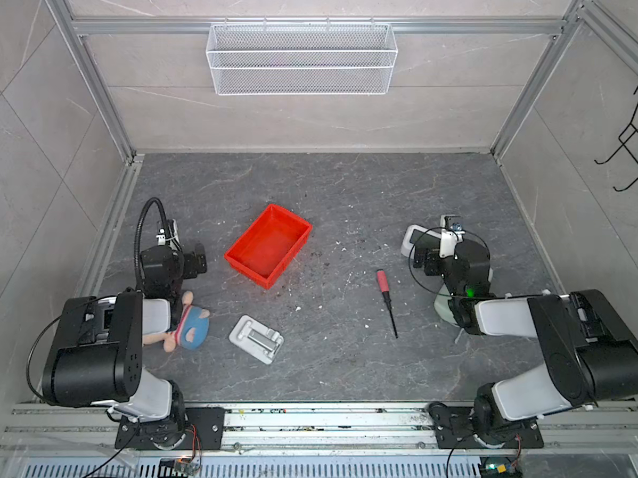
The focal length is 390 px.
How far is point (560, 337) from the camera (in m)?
0.470
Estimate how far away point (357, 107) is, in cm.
115.3
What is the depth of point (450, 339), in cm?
86.3
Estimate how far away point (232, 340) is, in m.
0.850
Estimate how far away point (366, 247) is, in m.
1.017
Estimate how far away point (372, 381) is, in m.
0.810
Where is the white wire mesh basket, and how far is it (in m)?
(240, 57), 0.921 m
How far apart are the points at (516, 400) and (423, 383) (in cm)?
23.1
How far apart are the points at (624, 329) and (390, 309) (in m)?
0.479
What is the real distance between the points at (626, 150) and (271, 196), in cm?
82.2
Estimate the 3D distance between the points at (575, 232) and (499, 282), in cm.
23.2
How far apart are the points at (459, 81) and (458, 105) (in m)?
0.086
